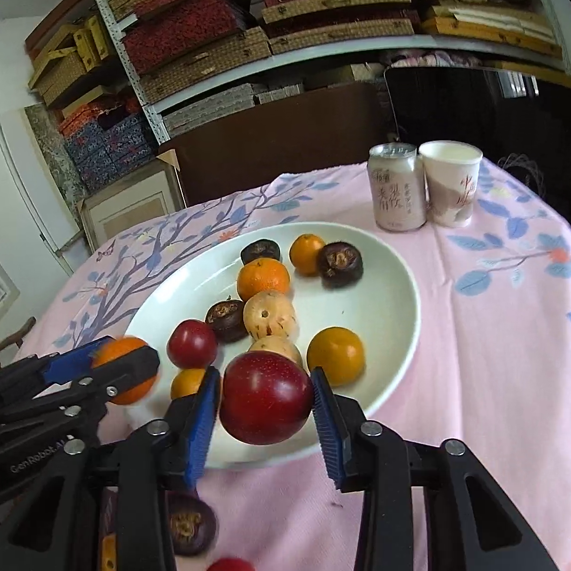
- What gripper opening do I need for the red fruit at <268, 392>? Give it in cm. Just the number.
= 3
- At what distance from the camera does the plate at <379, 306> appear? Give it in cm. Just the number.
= 21
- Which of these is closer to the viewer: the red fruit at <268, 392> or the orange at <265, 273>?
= red fruit
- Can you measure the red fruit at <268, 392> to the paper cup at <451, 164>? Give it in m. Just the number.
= 0.27
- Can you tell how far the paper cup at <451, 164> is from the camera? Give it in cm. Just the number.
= 21
